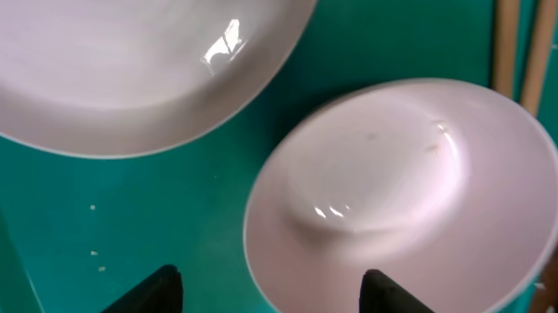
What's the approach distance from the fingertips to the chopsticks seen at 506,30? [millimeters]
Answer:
Roughly 82 millimeters.
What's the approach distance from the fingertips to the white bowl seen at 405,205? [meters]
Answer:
Roughly 0.077 meters.
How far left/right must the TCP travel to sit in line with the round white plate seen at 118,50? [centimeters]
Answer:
Left 6.7 centimeters.
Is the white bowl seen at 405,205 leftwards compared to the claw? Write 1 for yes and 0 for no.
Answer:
0
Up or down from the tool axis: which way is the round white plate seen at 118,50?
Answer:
Up.
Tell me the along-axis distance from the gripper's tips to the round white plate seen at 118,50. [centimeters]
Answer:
Roughly 8.2 centimeters.
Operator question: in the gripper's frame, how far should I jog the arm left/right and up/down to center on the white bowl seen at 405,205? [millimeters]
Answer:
Right 70 millimeters and down 24 millimeters.
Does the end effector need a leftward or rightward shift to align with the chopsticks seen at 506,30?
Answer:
Right.
